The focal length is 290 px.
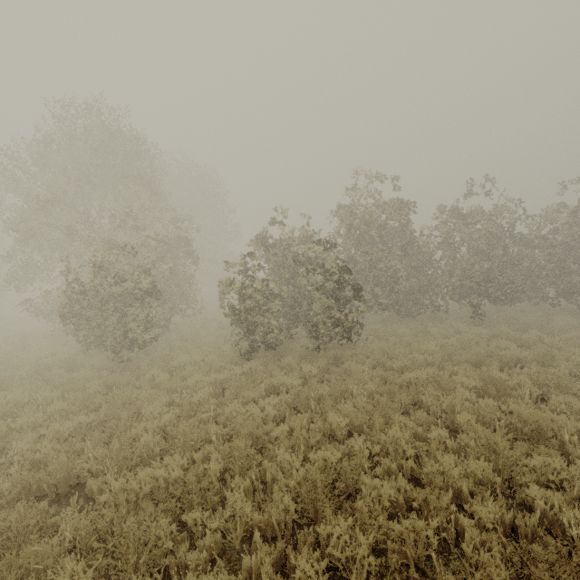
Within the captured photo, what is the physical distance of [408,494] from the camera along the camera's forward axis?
4.35 meters

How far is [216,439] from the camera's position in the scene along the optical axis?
6176 mm

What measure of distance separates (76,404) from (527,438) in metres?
10.1

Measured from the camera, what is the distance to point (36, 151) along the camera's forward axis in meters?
14.8

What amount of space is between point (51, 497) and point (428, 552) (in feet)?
19.4

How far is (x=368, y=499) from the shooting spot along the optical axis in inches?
162

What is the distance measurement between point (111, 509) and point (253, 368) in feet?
18.8

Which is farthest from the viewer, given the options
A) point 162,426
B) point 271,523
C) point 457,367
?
point 457,367

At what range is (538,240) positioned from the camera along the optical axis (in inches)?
603

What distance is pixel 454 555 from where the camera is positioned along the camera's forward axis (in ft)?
12.0

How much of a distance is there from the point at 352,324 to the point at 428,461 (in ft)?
19.4

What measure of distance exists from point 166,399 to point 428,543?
609 cm

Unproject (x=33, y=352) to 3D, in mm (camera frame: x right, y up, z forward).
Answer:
(-11206, -2747, 12648)

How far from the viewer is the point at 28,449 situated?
5656 mm

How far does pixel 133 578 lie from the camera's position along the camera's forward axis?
127 inches

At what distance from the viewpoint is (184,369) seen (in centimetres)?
1034

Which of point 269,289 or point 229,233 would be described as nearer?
point 269,289

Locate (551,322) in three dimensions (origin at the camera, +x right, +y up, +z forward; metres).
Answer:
(12.19, -1.50, 13.52)

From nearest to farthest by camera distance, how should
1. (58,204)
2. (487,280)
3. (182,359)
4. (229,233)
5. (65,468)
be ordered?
(65,468) → (182,359) → (58,204) → (487,280) → (229,233)

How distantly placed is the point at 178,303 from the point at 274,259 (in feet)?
25.4

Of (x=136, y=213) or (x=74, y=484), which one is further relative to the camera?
(x=136, y=213)

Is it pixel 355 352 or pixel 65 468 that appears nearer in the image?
pixel 65 468

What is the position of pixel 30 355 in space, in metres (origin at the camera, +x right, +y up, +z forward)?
(-10.62, -2.69, 11.87)
